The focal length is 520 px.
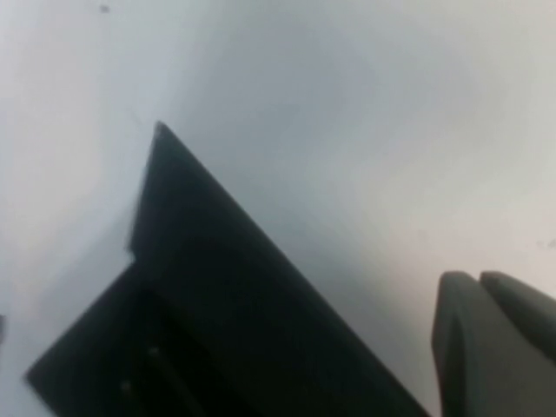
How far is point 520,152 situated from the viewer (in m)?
0.173

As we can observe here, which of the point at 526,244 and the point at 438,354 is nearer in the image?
the point at 438,354

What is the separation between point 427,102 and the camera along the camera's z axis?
180 mm

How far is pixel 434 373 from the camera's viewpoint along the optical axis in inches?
7.01

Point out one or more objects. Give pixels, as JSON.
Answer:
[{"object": "lid", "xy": [217, 286]}]

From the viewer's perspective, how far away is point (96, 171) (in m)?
0.213

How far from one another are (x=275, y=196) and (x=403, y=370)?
3.00 inches

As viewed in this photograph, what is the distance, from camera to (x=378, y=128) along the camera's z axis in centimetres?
18.5

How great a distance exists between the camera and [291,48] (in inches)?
7.59

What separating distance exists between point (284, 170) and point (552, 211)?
0.091 meters

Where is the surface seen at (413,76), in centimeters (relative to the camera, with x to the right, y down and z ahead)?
(4.9, -4.8, 18.2)

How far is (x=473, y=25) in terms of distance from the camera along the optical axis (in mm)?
177

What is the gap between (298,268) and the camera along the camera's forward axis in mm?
191

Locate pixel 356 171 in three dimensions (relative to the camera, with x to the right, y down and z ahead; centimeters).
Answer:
(3.1, -1.5, 18.8)

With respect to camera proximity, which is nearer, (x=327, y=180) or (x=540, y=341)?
(x=540, y=341)

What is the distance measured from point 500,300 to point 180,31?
0.513 ft

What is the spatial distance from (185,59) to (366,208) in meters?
0.090

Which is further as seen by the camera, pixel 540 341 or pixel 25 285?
pixel 25 285
